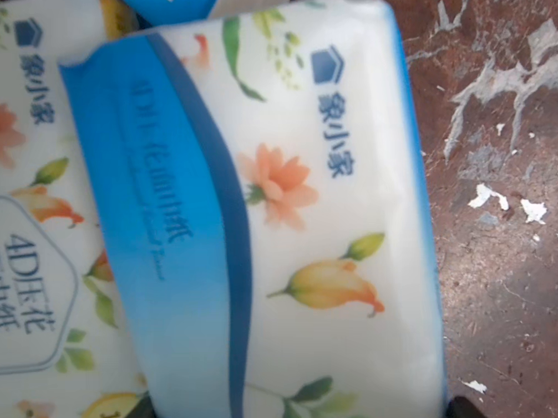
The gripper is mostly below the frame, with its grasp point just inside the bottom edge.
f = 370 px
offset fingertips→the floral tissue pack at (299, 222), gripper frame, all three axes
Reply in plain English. Move the gripper 0.2 cm to the left, 5.2 cm up and 0.2 cm forward.
